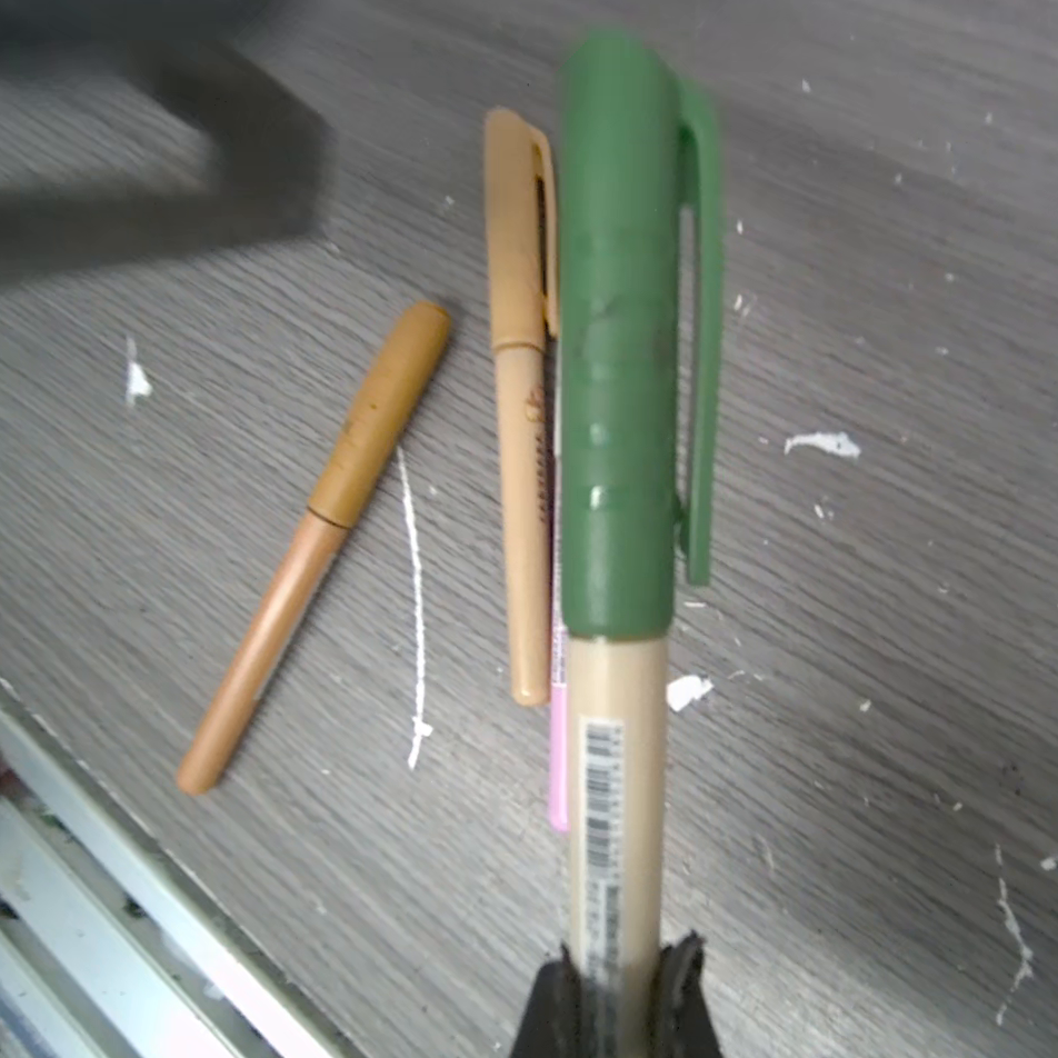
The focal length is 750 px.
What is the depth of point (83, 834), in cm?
22.0
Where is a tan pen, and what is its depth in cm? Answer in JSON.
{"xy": [397, 377], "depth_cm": 18.9}
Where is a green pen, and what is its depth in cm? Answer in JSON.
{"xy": [641, 127], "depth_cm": 7.4}
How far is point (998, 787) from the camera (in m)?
0.151
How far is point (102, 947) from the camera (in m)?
0.212
